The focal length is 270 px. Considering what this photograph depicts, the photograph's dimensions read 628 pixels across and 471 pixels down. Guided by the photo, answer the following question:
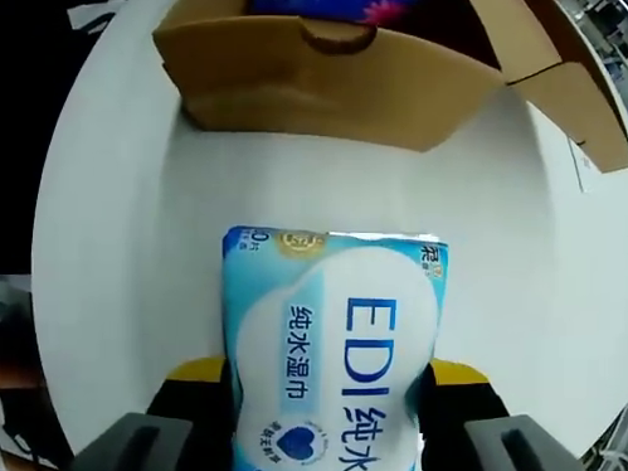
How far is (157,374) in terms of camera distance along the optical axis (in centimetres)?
13.7

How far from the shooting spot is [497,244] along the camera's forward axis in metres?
0.165

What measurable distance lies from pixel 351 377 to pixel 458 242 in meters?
0.125

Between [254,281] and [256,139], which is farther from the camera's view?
[256,139]

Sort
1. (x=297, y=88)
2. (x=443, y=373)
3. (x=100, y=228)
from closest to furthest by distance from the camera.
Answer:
(x=443, y=373) < (x=297, y=88) < (x=100, y=228)

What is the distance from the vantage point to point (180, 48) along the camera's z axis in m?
0.082

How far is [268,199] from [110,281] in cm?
12.7

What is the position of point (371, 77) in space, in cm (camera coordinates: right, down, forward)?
(2.6, -7.1, 10.2)

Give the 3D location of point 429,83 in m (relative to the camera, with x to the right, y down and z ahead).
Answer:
(0.052, -0.070, 0.099)

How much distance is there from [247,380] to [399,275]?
6.6cm

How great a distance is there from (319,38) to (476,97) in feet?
0.258

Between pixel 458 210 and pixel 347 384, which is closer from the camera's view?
pixel 347 384

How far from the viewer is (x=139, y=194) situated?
0.500 feet

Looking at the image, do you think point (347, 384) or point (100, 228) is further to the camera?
point (100, 228)

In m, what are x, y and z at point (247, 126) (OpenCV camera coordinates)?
(-0.042, -0.069, 0.155)

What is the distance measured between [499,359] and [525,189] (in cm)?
14.4

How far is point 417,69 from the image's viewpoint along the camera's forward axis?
0.091 metres

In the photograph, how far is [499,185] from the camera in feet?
0.563

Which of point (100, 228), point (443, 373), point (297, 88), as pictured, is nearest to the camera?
point (443, 373)

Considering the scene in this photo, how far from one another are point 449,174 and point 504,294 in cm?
10.0

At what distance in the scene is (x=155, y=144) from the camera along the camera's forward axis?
15.8 centimetres

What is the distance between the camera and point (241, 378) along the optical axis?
8.3cm

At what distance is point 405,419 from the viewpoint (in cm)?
8.1
